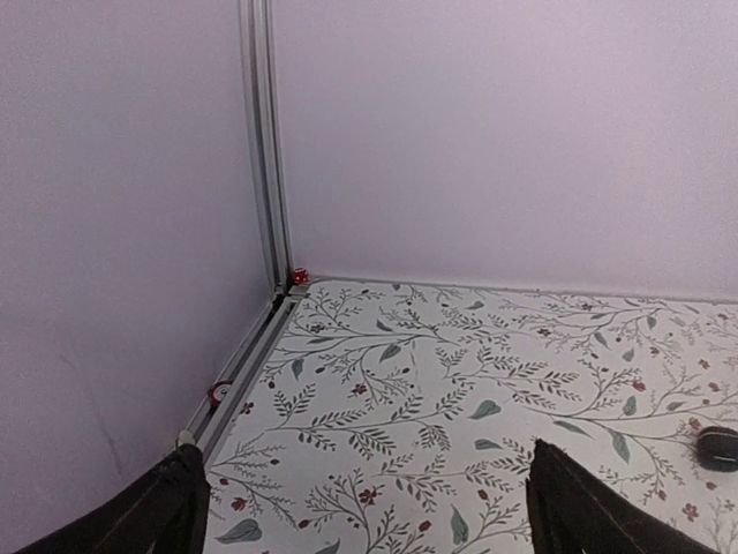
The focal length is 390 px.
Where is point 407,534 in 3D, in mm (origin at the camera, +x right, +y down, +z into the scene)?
(29, 180, 228)

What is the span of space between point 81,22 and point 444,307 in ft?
1.520

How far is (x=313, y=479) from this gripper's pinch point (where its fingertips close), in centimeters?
21.1

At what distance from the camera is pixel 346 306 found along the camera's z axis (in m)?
0.481

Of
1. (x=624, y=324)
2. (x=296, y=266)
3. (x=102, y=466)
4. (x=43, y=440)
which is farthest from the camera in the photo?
(x=296, y=266)

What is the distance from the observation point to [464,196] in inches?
18.97

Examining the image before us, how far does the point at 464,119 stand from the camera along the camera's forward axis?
438 millimetres

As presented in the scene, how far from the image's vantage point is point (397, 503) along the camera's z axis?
25.2 centimetres

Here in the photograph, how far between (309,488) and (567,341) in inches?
12.42

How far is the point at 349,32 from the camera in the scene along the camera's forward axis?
0.411 metres

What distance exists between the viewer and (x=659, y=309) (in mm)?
437

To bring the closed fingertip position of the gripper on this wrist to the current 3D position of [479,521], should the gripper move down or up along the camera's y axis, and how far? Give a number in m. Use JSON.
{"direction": "down", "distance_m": 0.125}

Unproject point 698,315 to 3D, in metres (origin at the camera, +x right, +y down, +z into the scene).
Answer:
(0.469, 0.061, 0.415)

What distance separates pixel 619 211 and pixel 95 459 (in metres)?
0.630

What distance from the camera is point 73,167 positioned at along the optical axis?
0.691 ft

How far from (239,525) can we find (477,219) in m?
0.430

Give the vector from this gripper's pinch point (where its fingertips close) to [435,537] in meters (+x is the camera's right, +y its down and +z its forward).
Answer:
(0.047, 0.130, 0.131)

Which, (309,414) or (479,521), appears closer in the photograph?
(479,521)

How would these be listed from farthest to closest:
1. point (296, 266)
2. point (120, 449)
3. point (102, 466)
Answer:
point (296, 266)
point (120, 449)
point (102, 466)

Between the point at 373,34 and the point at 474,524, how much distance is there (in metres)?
0.496

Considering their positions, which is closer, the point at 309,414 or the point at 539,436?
the point at 539,436

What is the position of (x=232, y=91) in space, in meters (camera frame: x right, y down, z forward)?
(-0.156, -0.211, 0.411)

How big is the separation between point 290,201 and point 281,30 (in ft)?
0.757

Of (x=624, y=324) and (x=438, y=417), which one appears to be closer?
(x=438, y=417)

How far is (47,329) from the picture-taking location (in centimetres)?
19.8

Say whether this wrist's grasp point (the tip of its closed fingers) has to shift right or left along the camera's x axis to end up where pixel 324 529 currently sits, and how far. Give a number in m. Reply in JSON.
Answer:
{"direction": "left", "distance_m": 0.029}

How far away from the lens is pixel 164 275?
0.329 metres
